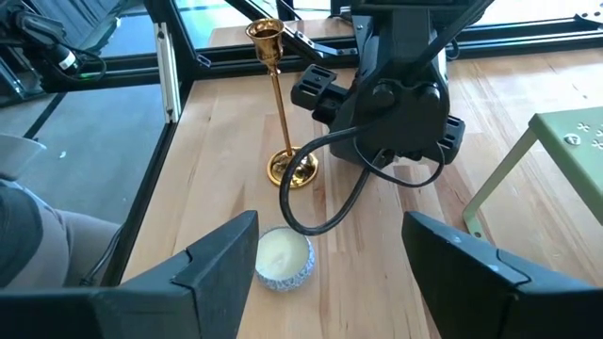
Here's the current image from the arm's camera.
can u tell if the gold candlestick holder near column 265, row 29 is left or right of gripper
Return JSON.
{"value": "left"}

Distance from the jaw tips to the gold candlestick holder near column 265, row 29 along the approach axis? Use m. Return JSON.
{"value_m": 0.186}

